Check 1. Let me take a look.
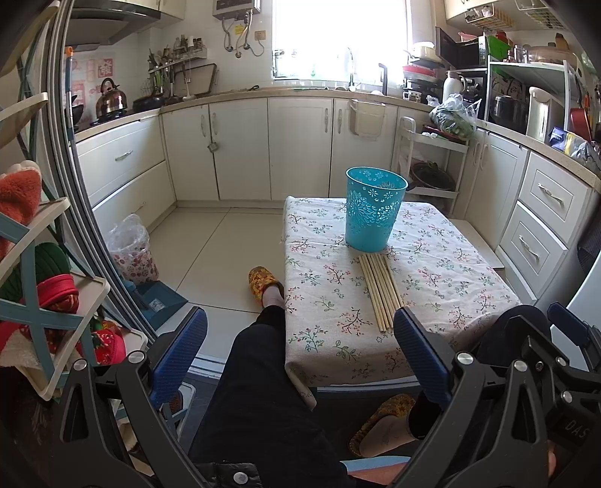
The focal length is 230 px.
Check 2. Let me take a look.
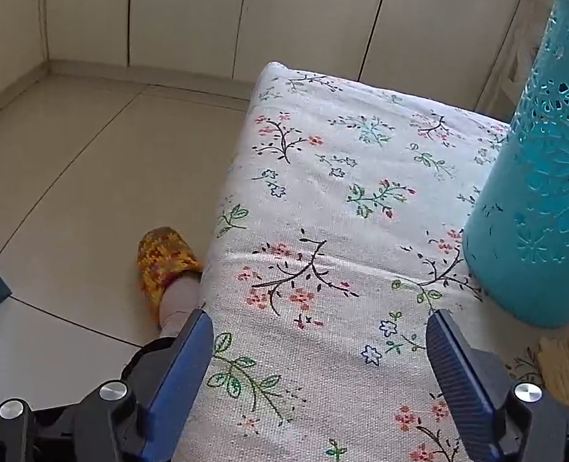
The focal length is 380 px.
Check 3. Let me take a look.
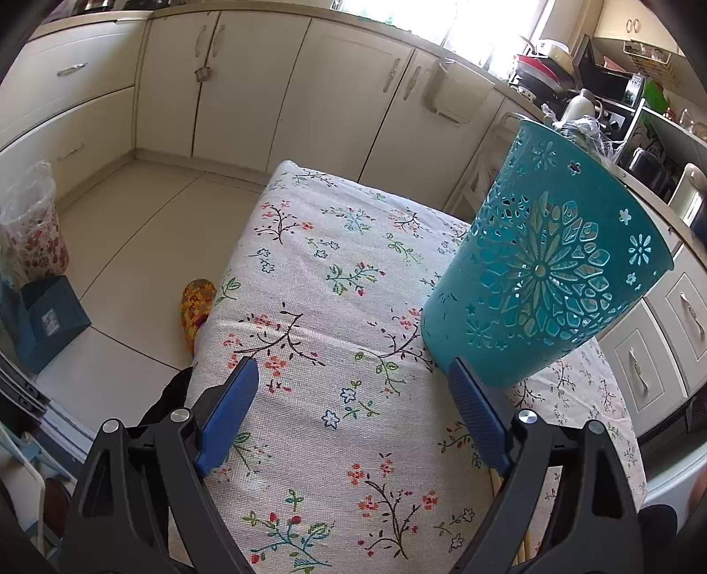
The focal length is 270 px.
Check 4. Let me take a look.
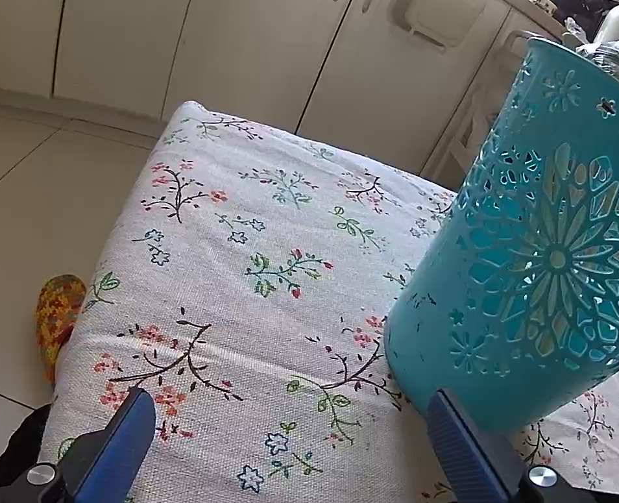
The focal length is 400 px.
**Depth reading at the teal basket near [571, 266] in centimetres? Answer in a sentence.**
The camera depth at the teal basket near [571, 266] is 10.9 cm.

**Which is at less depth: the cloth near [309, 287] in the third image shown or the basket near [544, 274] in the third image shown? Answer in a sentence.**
Of the two, the cloth near [309, 287] in the third image shown and the basket near [544, 274] in the third image shown, the one nearest the camera is the basket.

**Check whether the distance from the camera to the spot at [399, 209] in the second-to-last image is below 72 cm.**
Yes.

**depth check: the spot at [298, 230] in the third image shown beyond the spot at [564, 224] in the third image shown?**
Yes.

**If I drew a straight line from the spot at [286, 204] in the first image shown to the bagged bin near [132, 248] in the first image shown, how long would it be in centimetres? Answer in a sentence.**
The spot at [286, 204] in the first image shown and the bagged bin near [132, 248] in the first image shown sit about 69.5 cm from each other.

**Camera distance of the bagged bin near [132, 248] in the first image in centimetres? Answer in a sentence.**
The distance between the lens and the bagged bin near [132, 248] in the first image is 79.6 cm.

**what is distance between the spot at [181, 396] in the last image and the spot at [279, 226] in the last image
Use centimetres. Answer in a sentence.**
From the spot at [181, 396] in the last image to the spot at [279, 226] in the last image it is 12.4 cm.

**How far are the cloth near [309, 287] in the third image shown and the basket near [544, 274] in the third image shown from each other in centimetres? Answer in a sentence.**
The cloth near [309, 287] in the third image shown and the basket near [544, 274] in the third image shown sit about 14.1 cm from each other.

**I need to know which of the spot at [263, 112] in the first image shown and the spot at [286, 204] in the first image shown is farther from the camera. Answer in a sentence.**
Depth comparison of the spot at [263, 112] in the first image shown and the spot at [286, 204] in the first image shown: the farther is the spot at [263, 112] in the first image shown.

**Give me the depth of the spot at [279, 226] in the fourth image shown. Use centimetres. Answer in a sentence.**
The camera is separated from the spot at [279, 226] in the fourth image shown by 23.1 cm.

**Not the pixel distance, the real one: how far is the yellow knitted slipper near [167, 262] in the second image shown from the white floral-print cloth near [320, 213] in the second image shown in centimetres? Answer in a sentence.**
The white floral-print cloth near [320, 213] in the second image shown lies at a distance from the yellow knitted slipper near [167, 262] in the second image shown of about 45.8 cm.

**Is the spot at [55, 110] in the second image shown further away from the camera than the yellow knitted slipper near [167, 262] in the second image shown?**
Yes.

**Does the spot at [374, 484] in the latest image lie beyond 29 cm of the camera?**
No.

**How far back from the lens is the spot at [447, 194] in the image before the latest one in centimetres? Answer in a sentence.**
Looking through the camera, the spot at [447, 194] in the image before the latest one is about 101.3 cm away.

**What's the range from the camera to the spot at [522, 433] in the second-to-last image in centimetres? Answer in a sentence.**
Measured from the camera, the spot at [522, 433] in the second-to-last image is 6.1 cm away.

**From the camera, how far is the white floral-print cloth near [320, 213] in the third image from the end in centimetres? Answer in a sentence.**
Looking through the camera, the white floral-print cloth near [320, 213] in the third image from the end is about 20.9 cm away.

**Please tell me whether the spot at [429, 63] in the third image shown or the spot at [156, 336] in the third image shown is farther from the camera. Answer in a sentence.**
Of the spot at [429, 63] in the third image shown and the spot at [156, 336] in the third image shown, the one sitting further away is the spot at [429, 63] in the third image shown.

